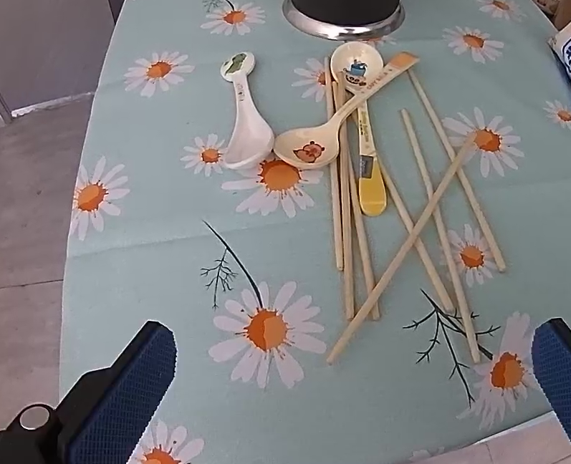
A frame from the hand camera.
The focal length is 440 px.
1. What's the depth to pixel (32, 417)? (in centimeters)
Approximately 7.3 centimeters
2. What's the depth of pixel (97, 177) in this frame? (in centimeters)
Approximately 30.0 centimeters
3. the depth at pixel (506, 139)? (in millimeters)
Approximately 301 millimeters
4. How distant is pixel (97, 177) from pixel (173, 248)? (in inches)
Approximately 3.5 inches
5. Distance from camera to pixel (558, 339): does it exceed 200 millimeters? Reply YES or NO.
NO
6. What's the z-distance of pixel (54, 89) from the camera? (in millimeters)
Approximately 1550 millimeters
